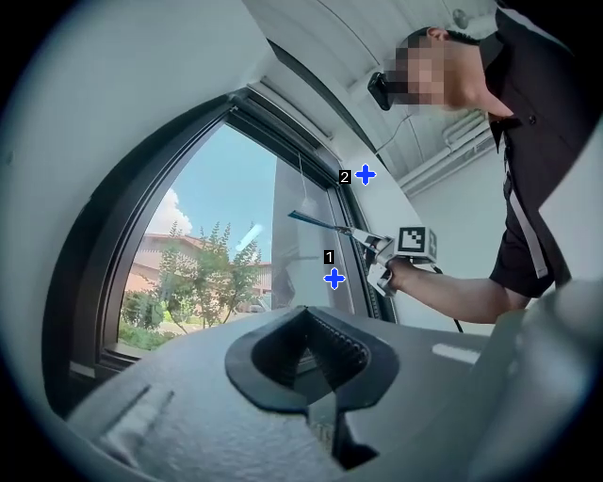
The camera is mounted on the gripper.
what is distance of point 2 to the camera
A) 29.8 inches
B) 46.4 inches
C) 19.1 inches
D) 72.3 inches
A

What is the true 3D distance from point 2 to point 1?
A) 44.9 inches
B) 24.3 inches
B

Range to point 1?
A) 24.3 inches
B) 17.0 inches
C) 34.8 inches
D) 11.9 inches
A

